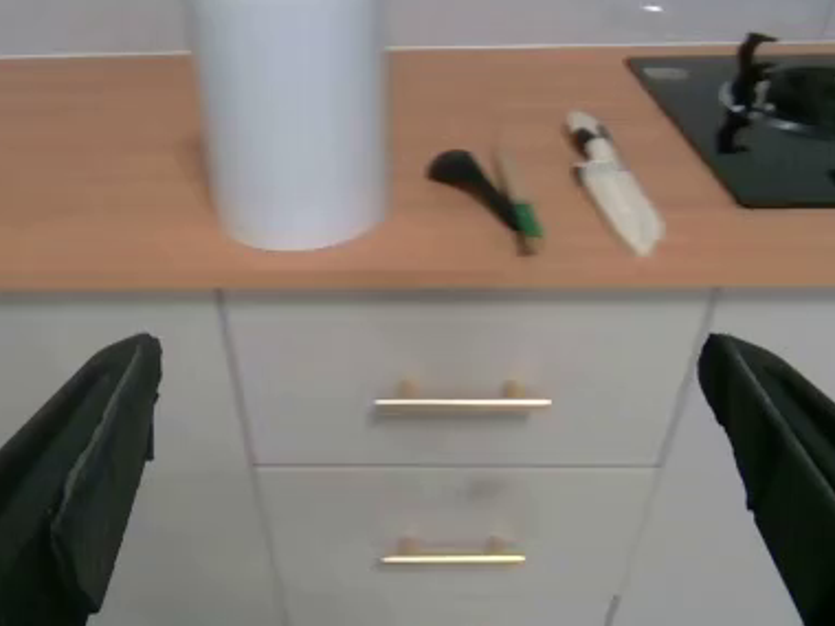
Okay, and how long is the drawer seen at (x=596, y=350)? Give it in mm. Answer in a sentence.
I make the drawer seen at (x=596, y=350) about 376 mm.
Tell me how far into the scene the drawer seen at (x=596, y=350) sits, measured from the camera. Give it in mm. Tell me briefly.
Roughly 595 mm from the viewpoint.
